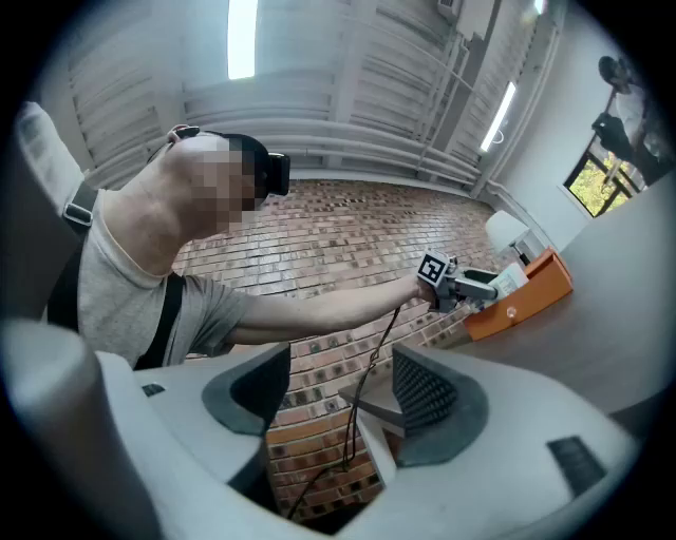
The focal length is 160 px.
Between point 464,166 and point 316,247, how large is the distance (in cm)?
256.1

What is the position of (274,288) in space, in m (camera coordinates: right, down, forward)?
(-0.317, 0.098, 0.741)

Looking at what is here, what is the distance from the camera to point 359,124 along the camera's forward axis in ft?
4.881

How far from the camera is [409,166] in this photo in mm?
1663

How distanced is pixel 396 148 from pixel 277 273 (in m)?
2.100

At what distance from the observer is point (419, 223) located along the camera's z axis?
130.4 centimetres

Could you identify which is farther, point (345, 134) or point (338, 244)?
point (345, 134)

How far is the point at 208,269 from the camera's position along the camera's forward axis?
729 millimetres

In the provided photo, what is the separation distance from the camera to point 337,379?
55.5 centimetres

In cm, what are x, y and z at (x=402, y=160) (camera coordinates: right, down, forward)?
(81.1, -137.4, 172.7)

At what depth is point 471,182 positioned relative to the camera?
2.079 m

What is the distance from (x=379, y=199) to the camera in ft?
4.615

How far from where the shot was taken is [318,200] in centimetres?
122.8

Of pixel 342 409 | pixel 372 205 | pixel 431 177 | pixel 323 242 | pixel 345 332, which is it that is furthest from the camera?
pixel 431 177

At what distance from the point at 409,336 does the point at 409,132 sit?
2402 mm

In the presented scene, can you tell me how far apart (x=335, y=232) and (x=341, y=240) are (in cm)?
8.2

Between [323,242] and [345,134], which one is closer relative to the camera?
[323,242]

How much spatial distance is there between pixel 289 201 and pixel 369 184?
911 millimetres

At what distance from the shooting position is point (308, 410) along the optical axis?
47.2 centimetres

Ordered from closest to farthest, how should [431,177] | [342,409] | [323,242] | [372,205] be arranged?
1. [342,409]
2. [323,242]
3. [372,205]
4. [431,177]

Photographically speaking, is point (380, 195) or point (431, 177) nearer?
point (380, 195)

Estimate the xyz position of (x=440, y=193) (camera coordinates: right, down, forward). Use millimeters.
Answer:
(1441, -1064, 1916)

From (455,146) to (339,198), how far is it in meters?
2.339
